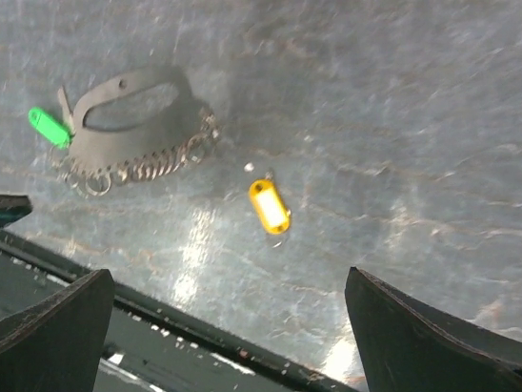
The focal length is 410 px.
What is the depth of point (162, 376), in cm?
41.2
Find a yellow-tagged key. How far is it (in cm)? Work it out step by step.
Position in the image: (272, 212)
Edge pixels: (257, 180), (283, 232)
Apparent size = sqrt((283 - 257)^2 + (232 - 180)^2) = 58 px
Real size: about 5.0 cm
Distance = focal length * real size / apparent size = 410 * 5.0 / 58 = 35.3 cm
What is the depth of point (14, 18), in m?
0.402
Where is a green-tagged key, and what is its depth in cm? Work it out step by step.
Position in the image: (46, 124)
Edge pixels: (29, 111), (69, 142)
Apparent size = sqrt((69 - 29)^2 + (142 - 111)^2) = 51 px
Real size: about 4.9 cm
Distance = focal length * real size / apparent size = 410 * 4.9 / 51 = 39.4 cm
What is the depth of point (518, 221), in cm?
30.1
